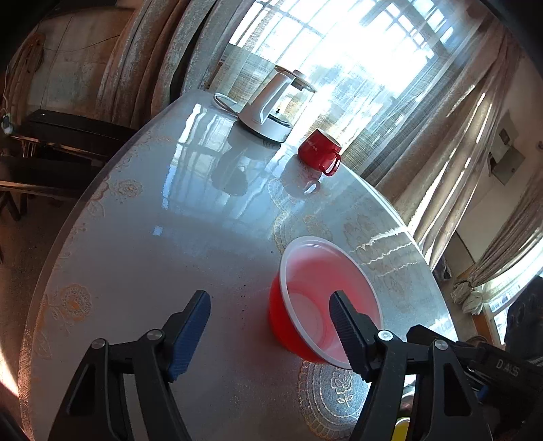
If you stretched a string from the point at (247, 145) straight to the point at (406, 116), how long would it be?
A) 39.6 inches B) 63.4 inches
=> A
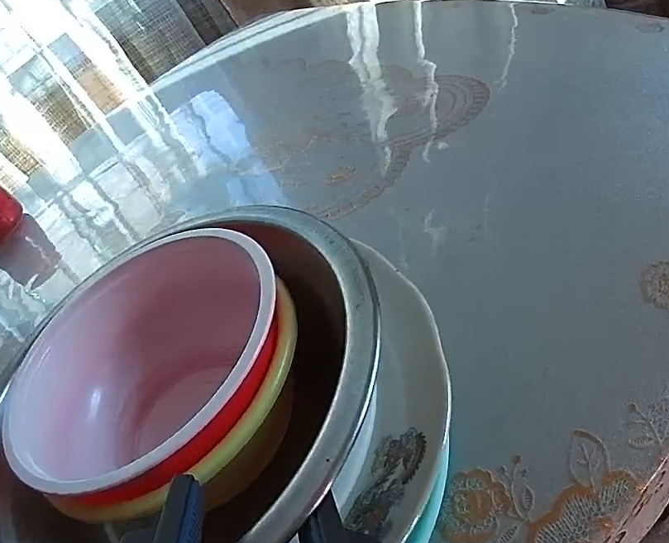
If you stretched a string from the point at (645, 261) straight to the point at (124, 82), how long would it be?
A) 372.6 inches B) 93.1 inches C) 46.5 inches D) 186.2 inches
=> C
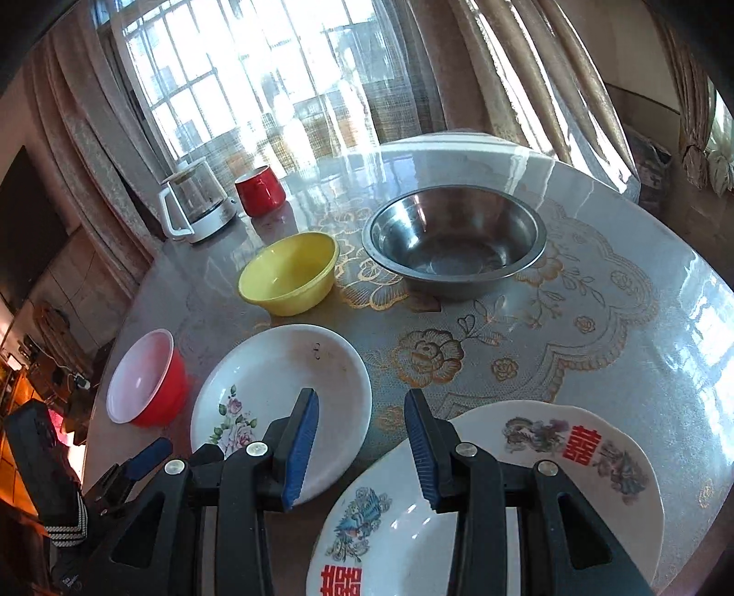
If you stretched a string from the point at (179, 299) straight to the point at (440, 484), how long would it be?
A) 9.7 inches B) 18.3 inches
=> B
